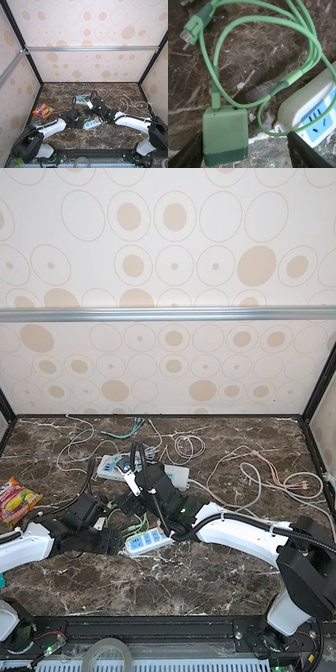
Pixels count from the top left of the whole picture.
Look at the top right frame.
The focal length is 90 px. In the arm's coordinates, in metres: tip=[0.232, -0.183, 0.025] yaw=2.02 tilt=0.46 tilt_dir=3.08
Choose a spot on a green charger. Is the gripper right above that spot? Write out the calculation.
Green charger: at (225, 135)
Where the gripper would land: (245, 138)
Offset right in the picture ≈ -0.020 m
Offset up in the picture ≈ 0.012 m
Picture right, in the arm's axes = (cos(yaw), sin(yaw)) = (cos(2.02), sin(2.02)) = (-0.434, 0.901)
Picture up, in the arm's axes = (-sin(yaw), cos(yaw)) = (-0.901, -0.434)
Move = offset right * picture right + offset up * picture up = -0.020 * (-0.434, 0.901) + 0.012 * (-0.901, -0.434) = (-0.002, -0.023) m
Goal = tip + move = (0.232, -0.183) + (-0.002, -0.023) = (0.230, -0.206) m
Length of the move = sqrt((-0.002)^2 + (-0.023)^2) = 0.023 m
Lined up (within 0.02 m)? 0.023 >= 0.02, so no
